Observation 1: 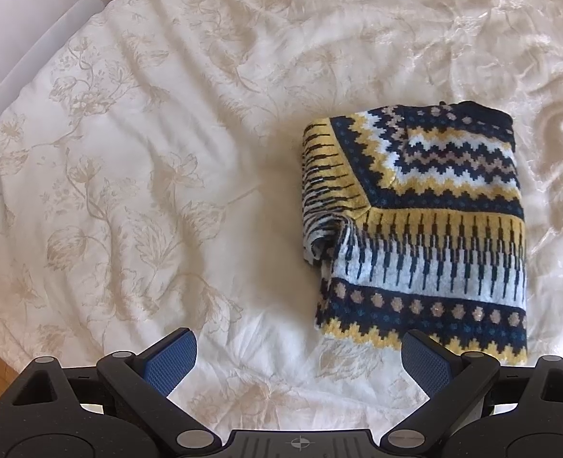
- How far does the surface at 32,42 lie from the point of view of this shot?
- Roughly 96.3 cm.
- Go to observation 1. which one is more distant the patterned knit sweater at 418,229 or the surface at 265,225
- The surface at 265,225.
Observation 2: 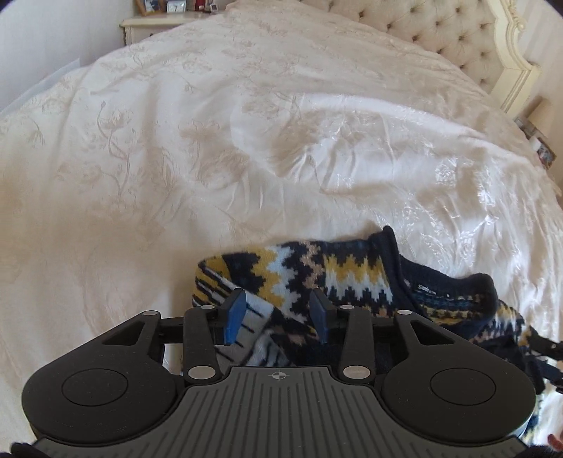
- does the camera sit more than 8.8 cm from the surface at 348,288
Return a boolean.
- True
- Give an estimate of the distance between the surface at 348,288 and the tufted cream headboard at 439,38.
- Roughly 154.6 cm.
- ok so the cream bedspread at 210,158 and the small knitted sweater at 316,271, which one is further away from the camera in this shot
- The cream bedspread.
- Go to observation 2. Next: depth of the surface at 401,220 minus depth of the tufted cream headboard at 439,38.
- Roughly -64.0 cm.
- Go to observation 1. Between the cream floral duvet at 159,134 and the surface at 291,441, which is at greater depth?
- The cream floral duvet at 159,134.
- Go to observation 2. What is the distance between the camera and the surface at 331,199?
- Roughly 25.5 cm.
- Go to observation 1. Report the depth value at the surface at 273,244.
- Roughly 36.6 cm.
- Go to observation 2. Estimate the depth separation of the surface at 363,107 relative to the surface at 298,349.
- Roughly 25.5 cm.
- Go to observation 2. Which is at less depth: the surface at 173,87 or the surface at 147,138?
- The surface at 147,138.
